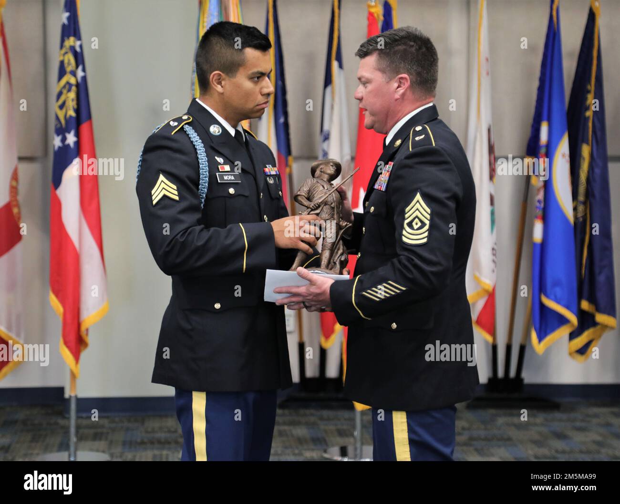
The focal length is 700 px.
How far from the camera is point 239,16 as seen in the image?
12.5 ft

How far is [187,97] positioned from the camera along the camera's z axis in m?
4.40

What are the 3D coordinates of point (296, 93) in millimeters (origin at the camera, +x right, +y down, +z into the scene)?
(-91, -1057, 4691)

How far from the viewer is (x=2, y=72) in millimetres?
3830

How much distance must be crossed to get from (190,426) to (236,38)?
1.13 meters

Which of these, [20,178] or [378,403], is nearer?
[378,403]

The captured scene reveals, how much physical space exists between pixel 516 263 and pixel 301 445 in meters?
1.90

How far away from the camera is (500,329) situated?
4.81 m

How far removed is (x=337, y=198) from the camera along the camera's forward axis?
2.12 metres

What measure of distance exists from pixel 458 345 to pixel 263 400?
0.60 metres

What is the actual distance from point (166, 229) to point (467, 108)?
3.35m

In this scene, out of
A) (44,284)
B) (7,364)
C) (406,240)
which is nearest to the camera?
(406,240)

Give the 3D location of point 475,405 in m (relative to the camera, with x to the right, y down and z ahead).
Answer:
(1.10, 1.02, 4.66)

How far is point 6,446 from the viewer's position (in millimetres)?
3896

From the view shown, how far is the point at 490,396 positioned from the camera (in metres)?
4.70

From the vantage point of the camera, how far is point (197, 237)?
6.03 ft

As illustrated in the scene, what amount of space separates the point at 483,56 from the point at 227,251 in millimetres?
2891

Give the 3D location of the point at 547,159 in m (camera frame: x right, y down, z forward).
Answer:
(1.43, -0.55, 4.23)

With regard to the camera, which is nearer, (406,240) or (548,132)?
(406,240)

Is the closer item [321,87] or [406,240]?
[406,240]

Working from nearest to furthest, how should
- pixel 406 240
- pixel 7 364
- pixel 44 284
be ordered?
pixel 406 240 → pixel 7 364 → pixel 44 284

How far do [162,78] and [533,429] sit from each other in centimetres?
313

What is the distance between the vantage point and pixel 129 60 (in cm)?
436
